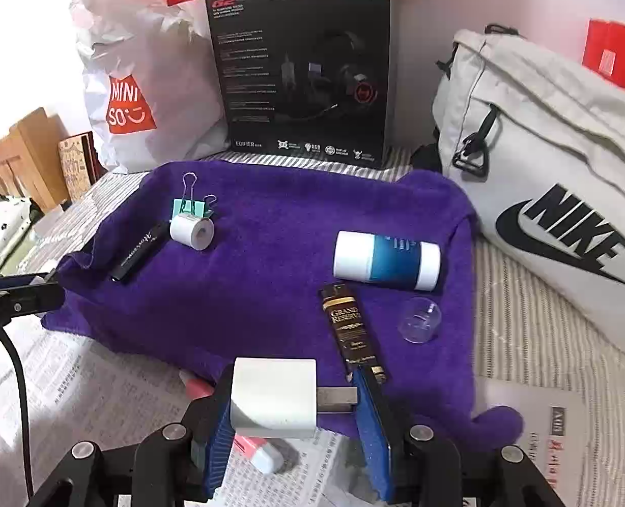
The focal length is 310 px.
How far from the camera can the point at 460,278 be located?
20.3 cm

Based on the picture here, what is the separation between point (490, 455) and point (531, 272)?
248mm

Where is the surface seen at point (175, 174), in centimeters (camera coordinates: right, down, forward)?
(-15.9, -9.7, 33.7)

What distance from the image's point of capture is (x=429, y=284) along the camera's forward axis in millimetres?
212

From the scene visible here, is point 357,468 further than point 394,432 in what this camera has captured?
Yes

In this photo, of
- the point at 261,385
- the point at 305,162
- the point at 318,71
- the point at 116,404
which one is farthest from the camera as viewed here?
the point at 305,162

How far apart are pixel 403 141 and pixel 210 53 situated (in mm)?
292

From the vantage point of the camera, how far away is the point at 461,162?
24.5 cm

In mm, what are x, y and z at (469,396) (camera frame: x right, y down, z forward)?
(84, 73, 138)

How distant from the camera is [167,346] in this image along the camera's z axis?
0.553ft

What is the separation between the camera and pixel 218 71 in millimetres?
338

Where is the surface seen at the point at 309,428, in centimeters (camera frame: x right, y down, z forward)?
(-0.1, 5.6, 8.9)

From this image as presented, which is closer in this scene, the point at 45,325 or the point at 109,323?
the point at 109,323

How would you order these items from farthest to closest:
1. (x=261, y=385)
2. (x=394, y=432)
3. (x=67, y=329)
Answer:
(x=67, y=329), (x=261, y=385), (x=394, y=432)

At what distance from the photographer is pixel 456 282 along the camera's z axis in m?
0.203

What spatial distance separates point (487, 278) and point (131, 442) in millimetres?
309

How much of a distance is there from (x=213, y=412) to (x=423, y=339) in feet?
0.524

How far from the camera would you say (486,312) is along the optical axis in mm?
220

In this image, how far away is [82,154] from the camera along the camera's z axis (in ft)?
2.003

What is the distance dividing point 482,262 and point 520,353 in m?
0.094

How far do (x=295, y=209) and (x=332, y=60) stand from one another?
0.173 metres

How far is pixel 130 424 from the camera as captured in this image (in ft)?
0.532

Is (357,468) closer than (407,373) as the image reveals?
Yes
